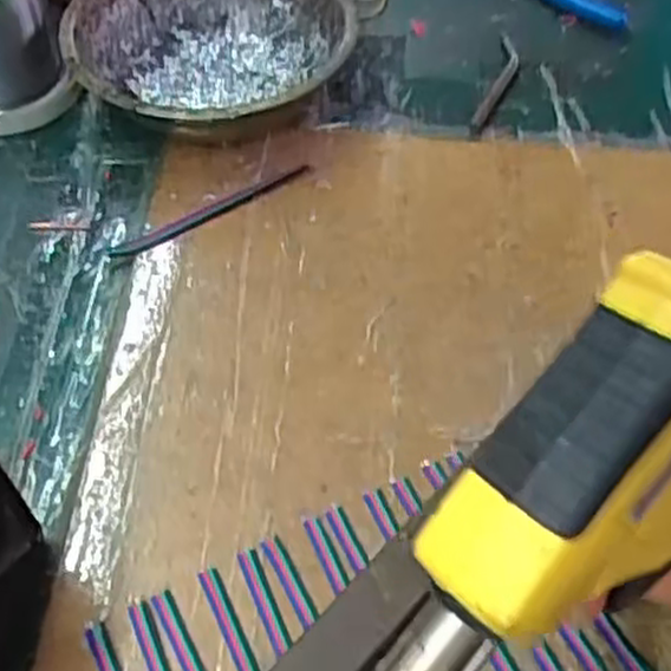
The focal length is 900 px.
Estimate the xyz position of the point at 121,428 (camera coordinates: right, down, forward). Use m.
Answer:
(-0.077, 0.033, 0.321)

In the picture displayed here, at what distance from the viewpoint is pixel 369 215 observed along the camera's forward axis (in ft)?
1.245

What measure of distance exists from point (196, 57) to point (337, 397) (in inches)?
8.00

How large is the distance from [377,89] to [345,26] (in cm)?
5.0

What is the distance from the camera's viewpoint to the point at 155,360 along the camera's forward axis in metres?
0.338

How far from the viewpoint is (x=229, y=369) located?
337 millimetres

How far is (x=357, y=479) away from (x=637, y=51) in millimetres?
281

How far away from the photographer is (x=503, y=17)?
46.5cm

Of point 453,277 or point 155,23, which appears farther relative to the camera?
point 155,23

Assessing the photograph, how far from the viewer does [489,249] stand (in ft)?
1.239

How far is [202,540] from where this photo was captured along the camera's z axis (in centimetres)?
29.9

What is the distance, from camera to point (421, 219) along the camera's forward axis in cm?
38.3

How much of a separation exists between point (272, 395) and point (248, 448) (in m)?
0.023

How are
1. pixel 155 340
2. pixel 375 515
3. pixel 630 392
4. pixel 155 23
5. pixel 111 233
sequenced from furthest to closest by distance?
pixel 155 23 → pixel 111 233 → pixel 155 340 → pixel 375 515 → pixel 630 392

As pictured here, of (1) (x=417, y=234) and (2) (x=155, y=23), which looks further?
(2) (x=155, y=23)

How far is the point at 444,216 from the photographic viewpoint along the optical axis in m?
0.386

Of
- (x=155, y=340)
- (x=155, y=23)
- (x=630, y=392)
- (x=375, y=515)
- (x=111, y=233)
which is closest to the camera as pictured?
(x=630, y=392)

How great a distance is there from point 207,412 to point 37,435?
0.062 meters

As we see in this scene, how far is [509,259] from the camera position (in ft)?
1.234

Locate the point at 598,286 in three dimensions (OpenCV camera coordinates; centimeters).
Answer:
(10.8, -2.0, 36.9)

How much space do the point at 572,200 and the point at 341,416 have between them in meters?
0.151

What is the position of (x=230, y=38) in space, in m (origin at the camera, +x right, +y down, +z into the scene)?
(-0.052, -0.149, 0.447)

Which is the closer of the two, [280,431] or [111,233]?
[280,431]
